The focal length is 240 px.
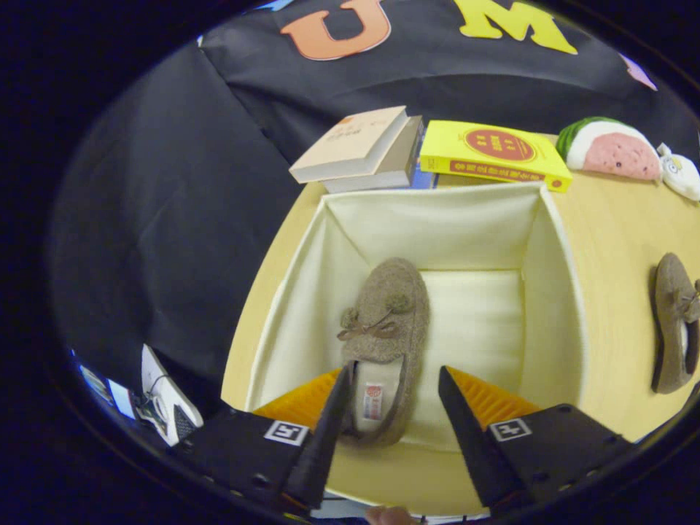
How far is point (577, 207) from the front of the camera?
0.785 feet

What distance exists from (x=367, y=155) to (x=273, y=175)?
0.612 metres

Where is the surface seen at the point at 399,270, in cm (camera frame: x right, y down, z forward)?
(5.1, 1.0, 24.0)

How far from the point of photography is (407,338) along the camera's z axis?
194 mm

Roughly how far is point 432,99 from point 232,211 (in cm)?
76.9

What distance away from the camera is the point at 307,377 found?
167 mm

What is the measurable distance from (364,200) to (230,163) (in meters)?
0.753

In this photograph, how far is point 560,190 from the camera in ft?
0.868

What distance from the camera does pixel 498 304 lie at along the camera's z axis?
0.223m

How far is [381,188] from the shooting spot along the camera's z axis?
0.382 m

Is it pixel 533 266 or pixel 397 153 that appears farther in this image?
pixel 397 153

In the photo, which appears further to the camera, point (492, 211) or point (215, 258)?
point (215, 258)

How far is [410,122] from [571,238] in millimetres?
433

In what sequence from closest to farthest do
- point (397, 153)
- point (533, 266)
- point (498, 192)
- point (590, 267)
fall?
point (498, 192)
point (533, 266)
point (590, 267)
point (397, 153)

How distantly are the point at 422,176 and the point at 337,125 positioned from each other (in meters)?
0.302

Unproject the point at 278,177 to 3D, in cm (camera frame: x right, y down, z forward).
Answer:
(-29.2, -37.1, 83.1)

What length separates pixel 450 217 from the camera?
177 mm

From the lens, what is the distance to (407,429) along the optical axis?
18.2 centimetres

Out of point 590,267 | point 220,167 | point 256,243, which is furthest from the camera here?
point 256,243

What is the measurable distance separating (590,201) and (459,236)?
32.8 centimetres

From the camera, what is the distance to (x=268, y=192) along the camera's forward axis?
0.822 metres

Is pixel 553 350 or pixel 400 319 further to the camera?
pixel 400 319

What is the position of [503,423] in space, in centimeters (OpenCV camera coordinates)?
(5.2, 7.0, 5.2)
